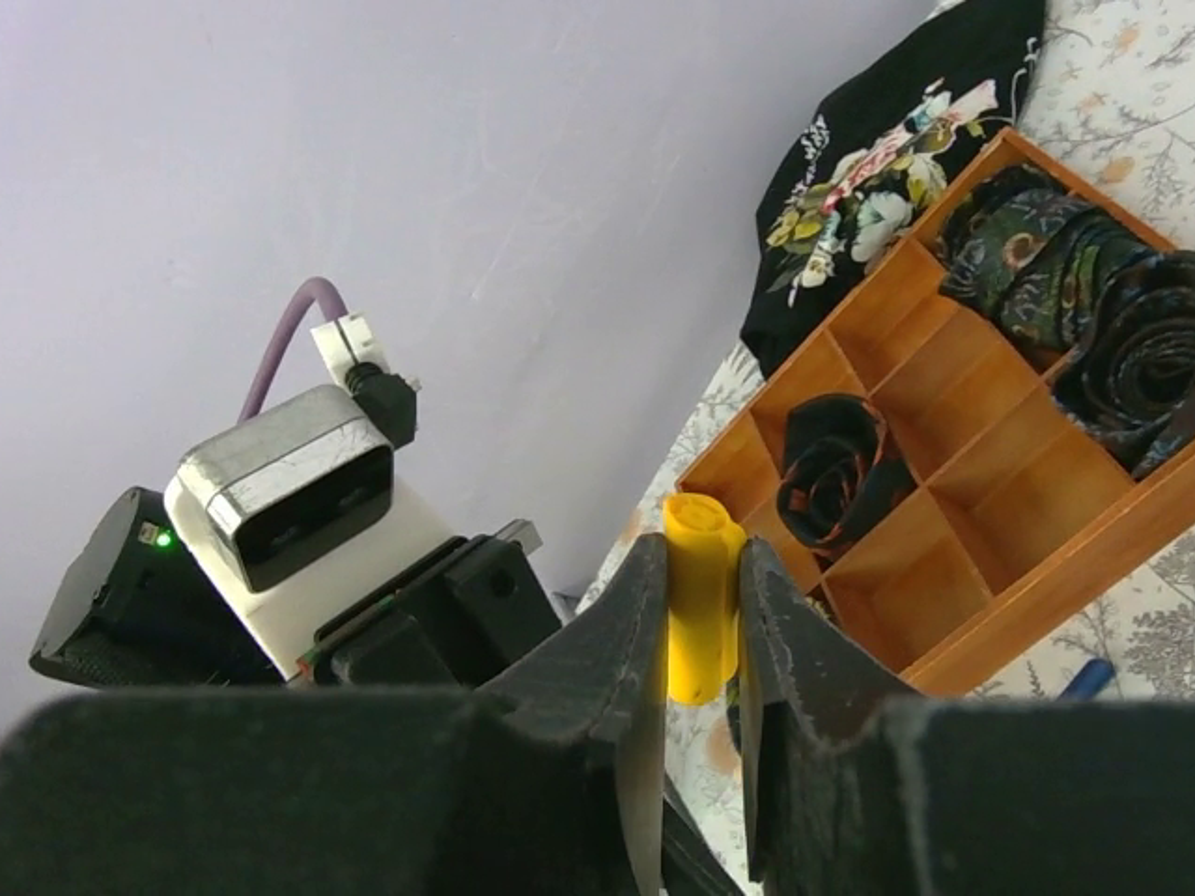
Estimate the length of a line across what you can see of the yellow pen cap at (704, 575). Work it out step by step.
Real span ~ 4.0 cm
Edges: (702, 496), (709, 701)
Span in the image = sqrt((709 - 702)**2 + (701 - 496)**2) = 205 px
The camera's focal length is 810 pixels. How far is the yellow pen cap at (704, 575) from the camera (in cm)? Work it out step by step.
Distance from the camera = focal length * real span / span in the image = 810 * 4.0 / 205 = 15.8 cm
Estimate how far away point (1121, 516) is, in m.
0.36
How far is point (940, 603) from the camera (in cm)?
46.9
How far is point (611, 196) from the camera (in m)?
0.69
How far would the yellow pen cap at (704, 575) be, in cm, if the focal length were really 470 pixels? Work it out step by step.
Distance from the camera = focal length * real span / span in the image = 470 * 4.0 / 205 = 9.2 cm
